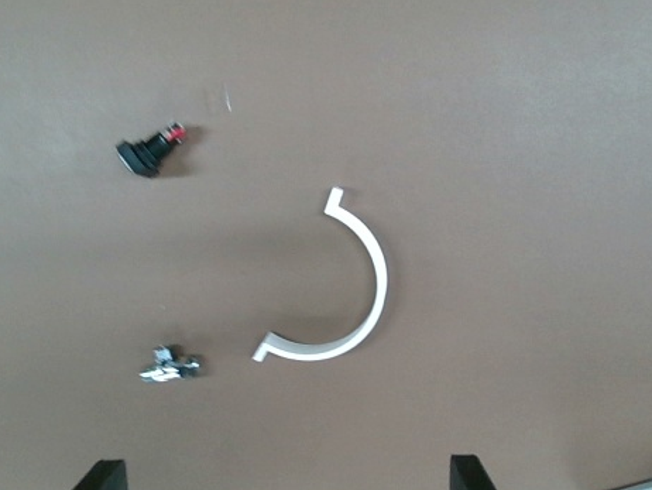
A straight line from the surface at 405,458 to the surface at 337,158 would be 0.32 m long.
From the lens, the surface at 305,360 is about 0.57 m away.
From where the picture was taken, the surface at 302,127 is about 0.53 m away.
From the viewpoint of this photo, the surface at 337,158 is 0.53 m away.
The camera sees the surface at 3,13 at a depth of 0.56 m.
The depth of the surface at 322,146 is 0.53 m.
